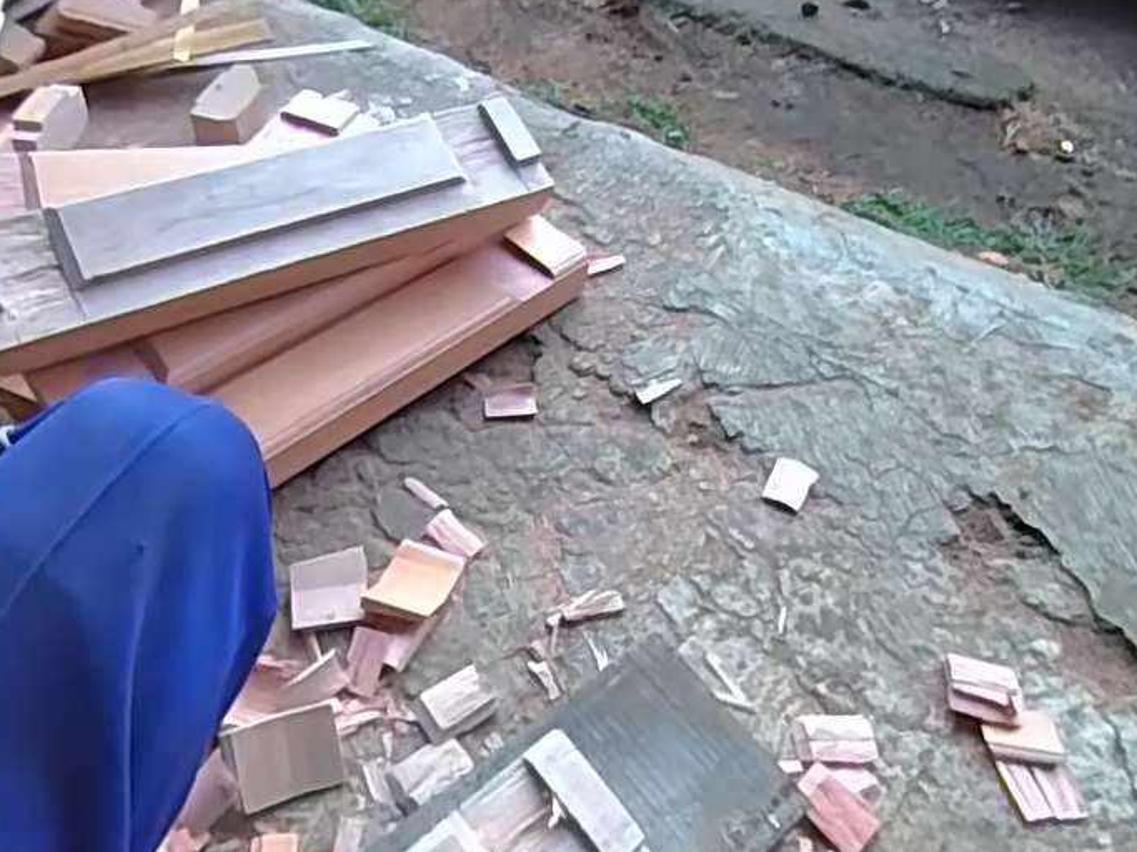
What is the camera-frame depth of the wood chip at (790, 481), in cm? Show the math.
Edges: (800, 461), (780, 507)
Actual size parallel to the image plane ≈ 4.5 cm
Size in pixels = √((800 − 780)² + (507 − 461)²) = 50 px
Focal length ≈ 940 px
Depth = focal length × actual size ÷ size in pixels = 940 × 4.5 ÷ 50 = 84.6 cm
